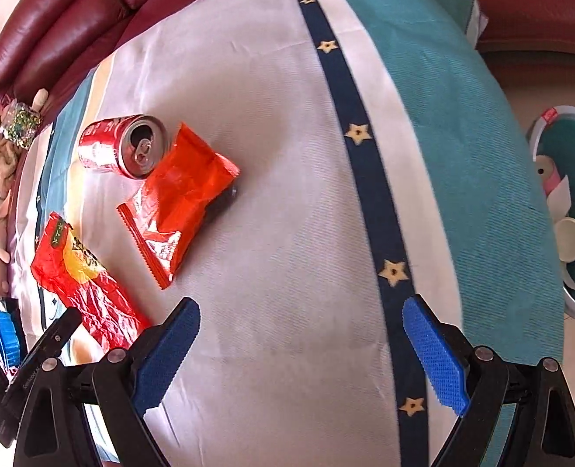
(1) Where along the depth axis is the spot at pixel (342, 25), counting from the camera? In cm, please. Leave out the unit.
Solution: 18.1
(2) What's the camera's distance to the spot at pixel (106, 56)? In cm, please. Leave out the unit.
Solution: 48.8
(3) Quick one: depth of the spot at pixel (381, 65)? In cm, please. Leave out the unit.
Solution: 16.5
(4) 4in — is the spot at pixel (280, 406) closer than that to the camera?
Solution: nope
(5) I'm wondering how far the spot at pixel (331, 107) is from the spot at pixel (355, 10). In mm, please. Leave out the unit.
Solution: 123
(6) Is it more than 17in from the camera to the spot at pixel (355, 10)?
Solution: nope
